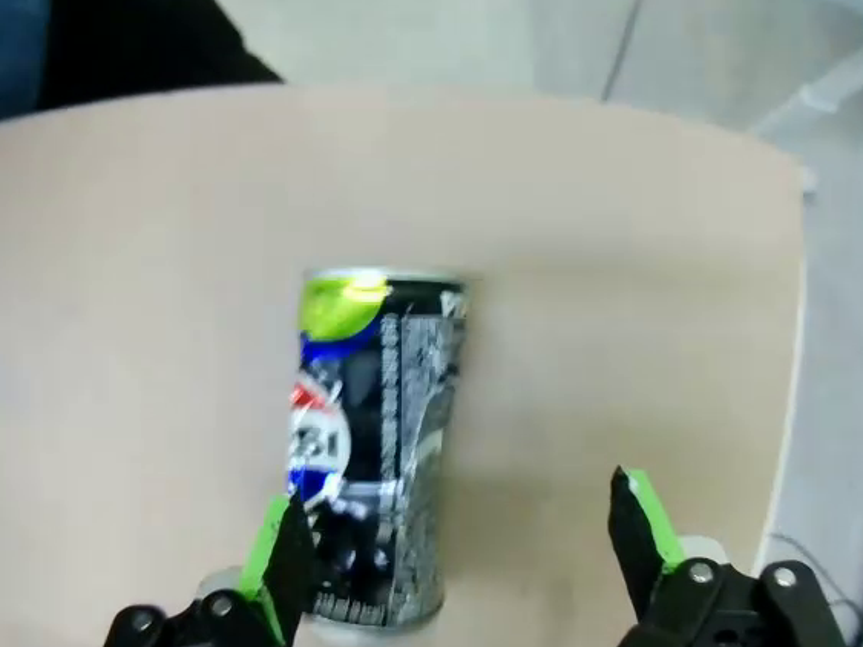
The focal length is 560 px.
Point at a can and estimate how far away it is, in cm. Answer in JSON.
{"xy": [382, 331], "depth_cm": 15.5}
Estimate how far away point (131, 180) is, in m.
0.213
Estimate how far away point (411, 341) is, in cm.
15.6
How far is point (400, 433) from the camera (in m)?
0.161
